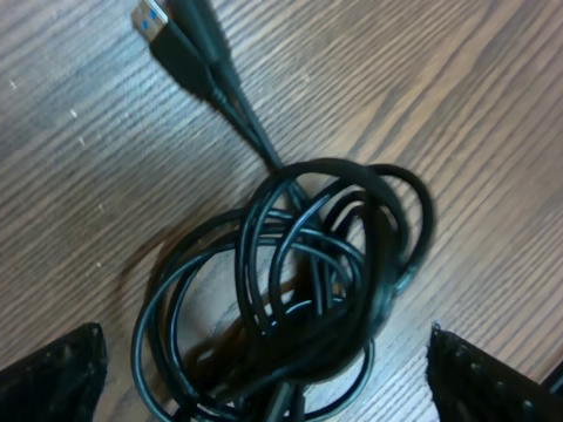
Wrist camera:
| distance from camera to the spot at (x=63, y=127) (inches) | 5.8 |
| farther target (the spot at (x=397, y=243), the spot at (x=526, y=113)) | spot at (x=526, y=113) |
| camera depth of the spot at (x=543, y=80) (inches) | 8.2 |
